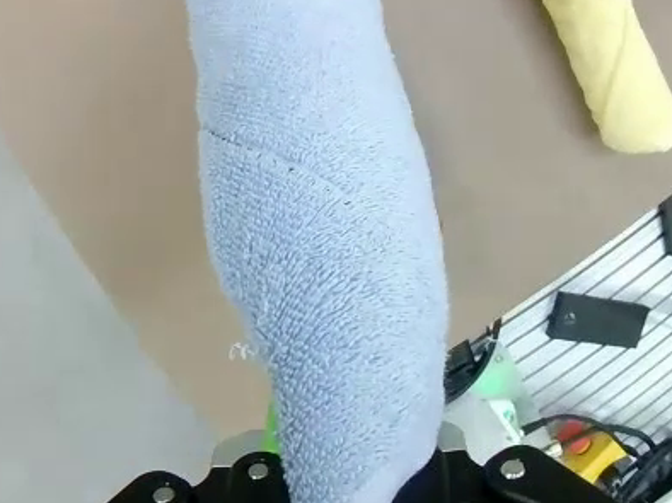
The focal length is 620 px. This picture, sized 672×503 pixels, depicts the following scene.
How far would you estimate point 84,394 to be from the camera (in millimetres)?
1455

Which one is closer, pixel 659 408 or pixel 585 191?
pixel 585 191

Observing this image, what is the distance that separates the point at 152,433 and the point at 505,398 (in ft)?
3.461

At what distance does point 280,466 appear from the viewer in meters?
0.109

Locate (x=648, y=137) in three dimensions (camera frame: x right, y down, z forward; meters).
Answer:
(0.276, -0.096, 0.489)

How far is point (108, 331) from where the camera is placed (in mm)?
1421

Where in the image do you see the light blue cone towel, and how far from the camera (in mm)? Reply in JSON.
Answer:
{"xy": [311, 215], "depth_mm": 119}

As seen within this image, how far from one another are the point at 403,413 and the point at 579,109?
0.519m

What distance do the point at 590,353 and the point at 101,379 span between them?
1.157m

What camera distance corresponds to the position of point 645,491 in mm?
831

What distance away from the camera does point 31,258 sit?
1351 mm

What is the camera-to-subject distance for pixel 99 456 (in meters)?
1.508

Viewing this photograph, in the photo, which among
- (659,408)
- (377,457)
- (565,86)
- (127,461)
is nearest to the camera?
(377,457)

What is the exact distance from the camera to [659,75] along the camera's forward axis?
0.478 metres

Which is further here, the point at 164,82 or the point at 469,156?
the point at 469,156

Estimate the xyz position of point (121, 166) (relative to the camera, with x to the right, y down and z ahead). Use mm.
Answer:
(-182, -72, 503)

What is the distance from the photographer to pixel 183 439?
1521 mm

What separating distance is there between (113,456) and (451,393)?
3.723 feet
